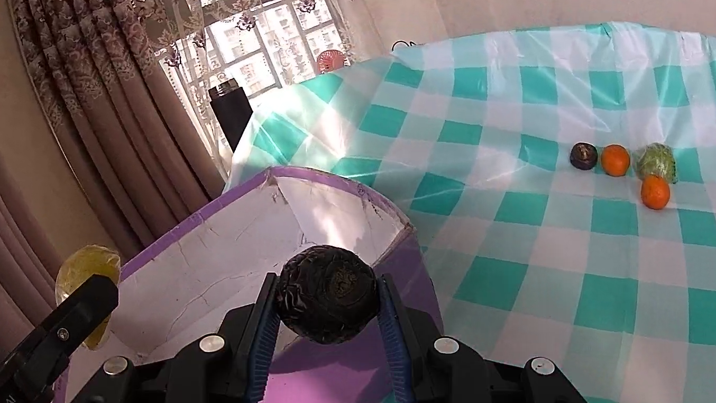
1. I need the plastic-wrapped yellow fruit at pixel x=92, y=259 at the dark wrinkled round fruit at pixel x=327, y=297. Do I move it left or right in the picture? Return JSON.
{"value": "right"}
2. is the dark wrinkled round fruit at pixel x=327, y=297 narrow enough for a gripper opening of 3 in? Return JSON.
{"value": true}
